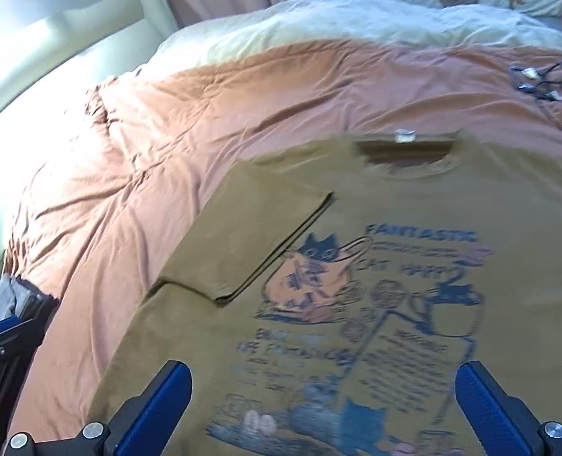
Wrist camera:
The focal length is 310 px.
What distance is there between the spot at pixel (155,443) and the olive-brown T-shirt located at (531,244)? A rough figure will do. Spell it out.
three hundred sixty millimetres
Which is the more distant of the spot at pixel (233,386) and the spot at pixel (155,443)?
the spot at pixel (233,386)
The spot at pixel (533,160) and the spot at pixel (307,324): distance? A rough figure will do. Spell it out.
three hundred eighty-four millimetres
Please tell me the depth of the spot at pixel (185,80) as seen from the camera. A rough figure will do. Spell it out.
eight hundred sixty millimetres
